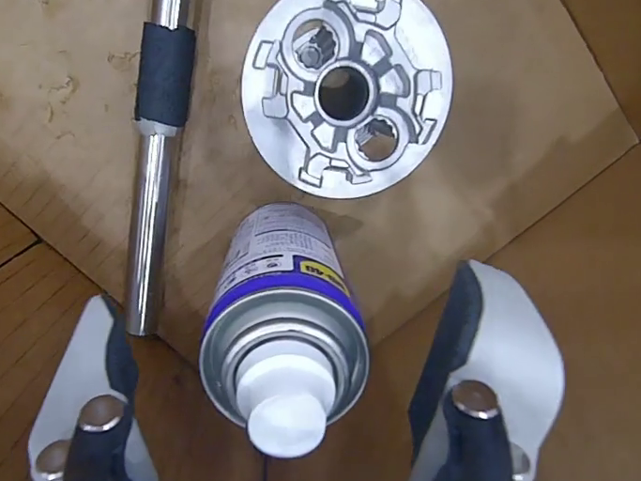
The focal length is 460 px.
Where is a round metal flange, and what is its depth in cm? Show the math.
Position in the image: (350, 86)
Endpoints: (241, 85), (451, 85)
Size in pixels = 451 − 241 = 210 px
Physical size ≈ 9.2 cm
Distance from the camera = focal length × physical size / size in pixels = 460 × 9.2 / 210 = 20.2 cm
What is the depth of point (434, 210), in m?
0.223
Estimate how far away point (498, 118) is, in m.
0.204
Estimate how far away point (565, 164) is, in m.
0.213
